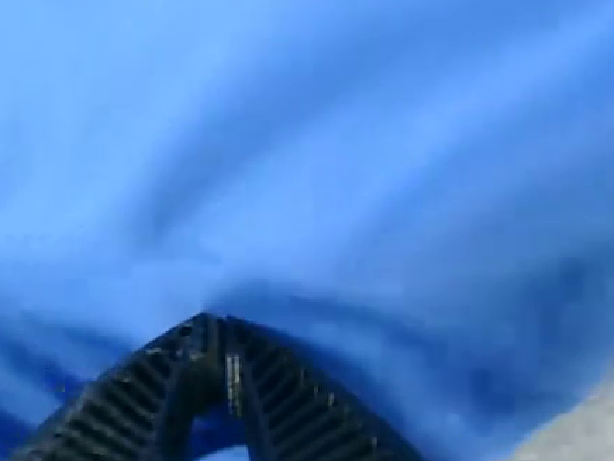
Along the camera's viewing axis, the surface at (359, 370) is 12.1 centimeters out.
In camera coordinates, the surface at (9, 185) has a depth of 10.9 centimeters.
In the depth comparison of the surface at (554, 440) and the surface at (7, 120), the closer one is the surface at (7, 120).
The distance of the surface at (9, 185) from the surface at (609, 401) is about 11.4 centimeters.
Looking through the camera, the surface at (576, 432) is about 12.5 centimeters away.
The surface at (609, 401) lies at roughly 12.0 centimeters from the camera.
